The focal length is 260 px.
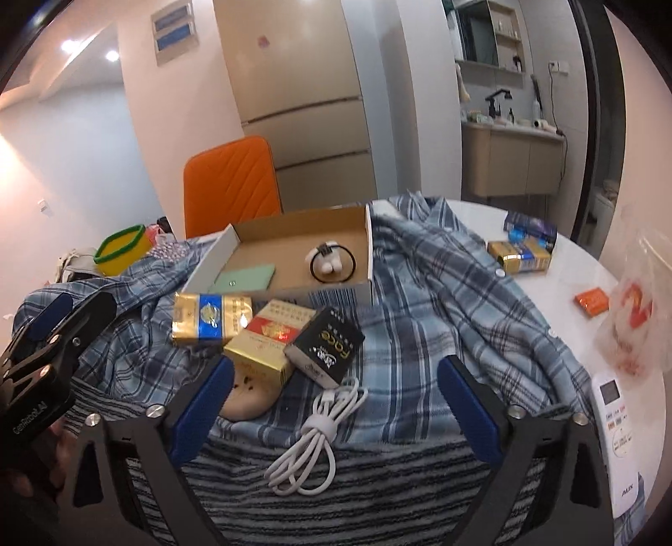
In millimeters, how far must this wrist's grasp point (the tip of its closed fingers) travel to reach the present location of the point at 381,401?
90

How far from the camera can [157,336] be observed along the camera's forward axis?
285 mm

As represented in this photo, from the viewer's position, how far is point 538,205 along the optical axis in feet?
4.99

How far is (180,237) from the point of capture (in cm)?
170.1

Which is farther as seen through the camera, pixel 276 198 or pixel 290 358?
pixel 276 198

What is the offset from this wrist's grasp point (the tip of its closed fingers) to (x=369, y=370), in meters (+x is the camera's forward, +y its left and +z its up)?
(0.085, -0.028, -0.039)

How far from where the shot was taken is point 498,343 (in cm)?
18.5

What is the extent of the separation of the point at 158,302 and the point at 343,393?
32.8 cm

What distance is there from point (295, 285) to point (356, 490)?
25.1cm

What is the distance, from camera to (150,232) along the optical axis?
2271 millimetres

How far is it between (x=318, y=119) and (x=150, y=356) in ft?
3.30

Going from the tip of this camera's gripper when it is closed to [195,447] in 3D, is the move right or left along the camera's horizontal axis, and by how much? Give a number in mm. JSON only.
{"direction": "left", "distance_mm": 47}

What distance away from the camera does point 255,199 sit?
2.161 feet

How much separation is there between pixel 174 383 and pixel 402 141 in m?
1.47

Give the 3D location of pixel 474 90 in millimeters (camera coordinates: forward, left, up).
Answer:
(1139, -904, 1258)

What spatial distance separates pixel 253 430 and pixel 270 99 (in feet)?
3.57

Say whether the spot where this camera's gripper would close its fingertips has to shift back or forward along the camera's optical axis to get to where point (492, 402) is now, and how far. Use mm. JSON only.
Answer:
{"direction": "back", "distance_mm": 62}

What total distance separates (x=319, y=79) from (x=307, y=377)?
1055 millimetres

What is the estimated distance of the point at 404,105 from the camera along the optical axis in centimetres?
103.6

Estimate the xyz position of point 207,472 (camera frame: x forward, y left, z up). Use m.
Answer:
(0.128, 0.090, -0.133)

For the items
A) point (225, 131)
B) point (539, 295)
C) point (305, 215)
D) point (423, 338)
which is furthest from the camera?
point (225, 131)

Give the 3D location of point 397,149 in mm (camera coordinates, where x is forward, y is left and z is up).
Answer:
(1378, -374, 809)

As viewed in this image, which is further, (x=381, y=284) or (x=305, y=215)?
(x=305, y=215)

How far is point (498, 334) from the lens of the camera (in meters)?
0.19

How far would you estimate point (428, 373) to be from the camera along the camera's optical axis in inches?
7.68

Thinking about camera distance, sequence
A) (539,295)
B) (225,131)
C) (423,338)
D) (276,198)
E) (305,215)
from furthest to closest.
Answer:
(225,131) → (276,198) → (305,215) → (539,295) → (423,338)

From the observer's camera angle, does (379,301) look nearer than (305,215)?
Yes
